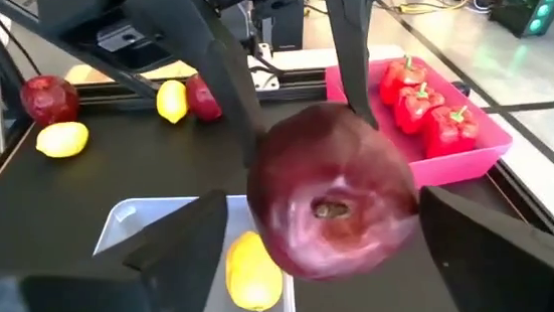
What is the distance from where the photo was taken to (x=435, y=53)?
2.602 m

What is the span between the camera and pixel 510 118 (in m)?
1.949

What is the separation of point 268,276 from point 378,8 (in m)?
3.648

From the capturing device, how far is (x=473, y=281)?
0.078m

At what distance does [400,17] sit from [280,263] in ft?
11.817

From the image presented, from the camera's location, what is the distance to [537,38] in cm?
276.4

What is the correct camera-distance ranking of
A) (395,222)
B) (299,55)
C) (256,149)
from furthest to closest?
(299,55) > (256,149) > (395,222)

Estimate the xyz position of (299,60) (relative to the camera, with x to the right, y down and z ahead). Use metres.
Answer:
(0.048, -0.207, 0.707)

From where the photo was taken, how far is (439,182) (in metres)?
0.443

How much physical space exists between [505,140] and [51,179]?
2.060ft

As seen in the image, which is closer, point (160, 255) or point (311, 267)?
point (160, 255)

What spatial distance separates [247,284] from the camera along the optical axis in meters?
0.305

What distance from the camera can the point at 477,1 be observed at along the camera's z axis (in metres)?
3.292

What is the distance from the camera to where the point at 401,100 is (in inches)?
19.83

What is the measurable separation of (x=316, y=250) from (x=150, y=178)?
0.414 m

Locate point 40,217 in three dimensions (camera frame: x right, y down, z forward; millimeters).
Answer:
(-301, 79, 425)

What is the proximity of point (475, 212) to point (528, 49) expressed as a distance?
3.392 meters

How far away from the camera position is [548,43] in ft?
8.839

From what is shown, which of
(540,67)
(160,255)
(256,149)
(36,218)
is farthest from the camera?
(540,67)

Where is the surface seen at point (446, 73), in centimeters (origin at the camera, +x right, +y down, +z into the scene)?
(125.8, -60.7, 235.9)

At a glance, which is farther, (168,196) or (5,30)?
(5,30)

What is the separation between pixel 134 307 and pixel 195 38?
104 millimetres

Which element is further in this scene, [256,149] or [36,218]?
[36,218]
